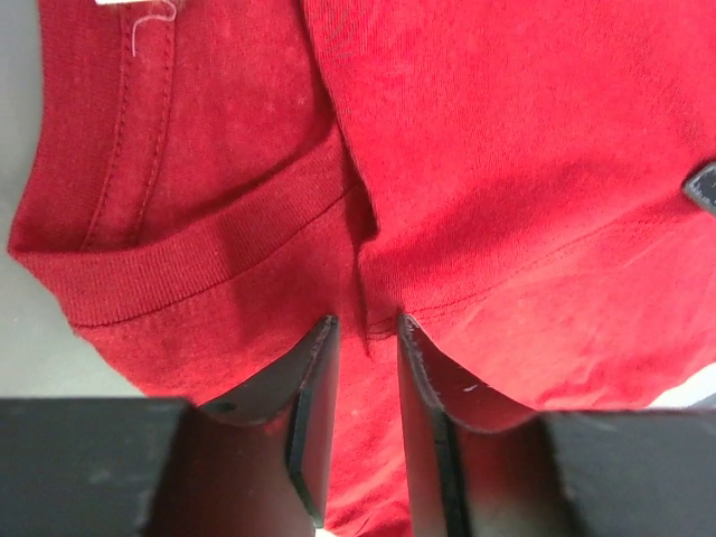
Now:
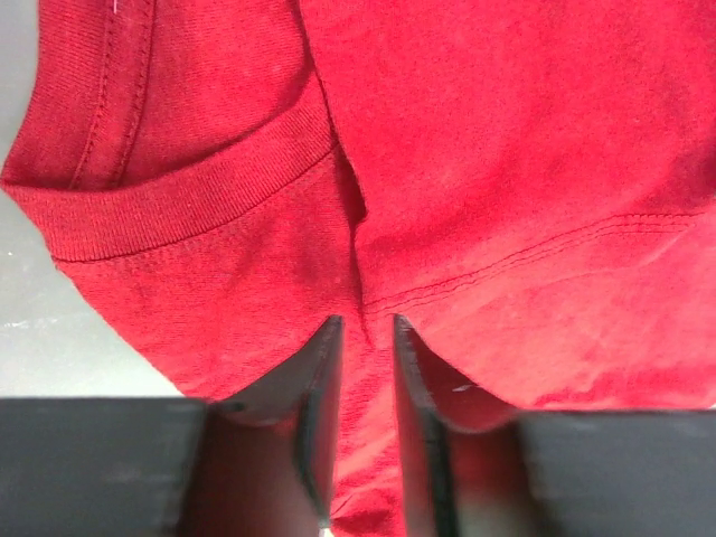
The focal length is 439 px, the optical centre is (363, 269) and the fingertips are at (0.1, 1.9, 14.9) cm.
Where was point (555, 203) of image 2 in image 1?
[565, 212]
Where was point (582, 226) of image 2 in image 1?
[587, 233]
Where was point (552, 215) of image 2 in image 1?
[562, 224]
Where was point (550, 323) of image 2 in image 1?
[554, 325]
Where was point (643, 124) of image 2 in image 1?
[653, 135]
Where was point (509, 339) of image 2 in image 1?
[517, 344]
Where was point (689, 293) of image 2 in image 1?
[671, 284]
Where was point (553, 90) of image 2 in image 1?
[567, 99]
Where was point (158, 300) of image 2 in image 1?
[183, 352]
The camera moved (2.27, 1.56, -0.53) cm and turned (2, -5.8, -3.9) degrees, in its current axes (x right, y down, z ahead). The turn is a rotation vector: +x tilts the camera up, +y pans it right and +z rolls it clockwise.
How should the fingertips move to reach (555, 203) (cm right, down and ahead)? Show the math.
Same point in image 1: (565, 212)
Lens distortion: small
With the camera's turn undone = (565, 212) rotated by (-2, 5.8, 3.9) degrees = (624, 241)
Parallax in x = 624 - 555 = 69 px
Pixels from centre = 624 - 363 = 261 px
Depth = (focal length × move right - pixels from centre × move ahead) / parallax = (439 × 2.27 - 261 × (-0.53)) / 69 = (996.53 - (-138.33)) / 69 = 1134.86 / 69 = 16.4 cm
Right of the camera = (x - centre x) × depth / focal length = (555 - 363) × 16.4 / 439 = 7.2 cm
Down from the camera = (y - centre y) × depth / focal length = (203 - 269) × 16.4 / 439 = -2.5 cm
From the fingertips = (right, down, depth) - fingertips = (7.2, -2.5, 16.4) - (0.1, 1.9, 14.9) = (7.1, -4.4, 1.5) cm
Is that point where the fingertips would close? no
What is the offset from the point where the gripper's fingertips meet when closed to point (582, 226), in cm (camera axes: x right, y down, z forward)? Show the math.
Same point in image 1: (587, 233)
Lens distortion: small
With the camera's turn undone = (587, 233) rotated by (-2, 5.8, 3.9) degrees = (647, 264)
Parallax in x = 647 - 582 = 65 px
Pixels from centre = 647 - 363 = 284 px
Depth = (focal length × move right - pixels from centre × move ahead) / parallax = (439 × 2.27 - 284 × (-0.53)) / 65 = (996.53 - (-150.52)) / 65 = 1147.05 / 65 = 17.6 cm
Right of the camera = (x - centre x) × depth / focal length = (582 - 363) × 17.6 / 439 = 8.8 cm
Down from the camera = (y - centre y) × depth / focal length = (226 - 269) × 17.6 / 439 = -1.7 cm
From the fingertips = (right, down, depth) - fingertips = (8.8, -1.7, 17.6) - (0.1, 1.9, 14.9) = (8.7, -3.6, 2.7) cm
Is that point where the fingertips would close? no
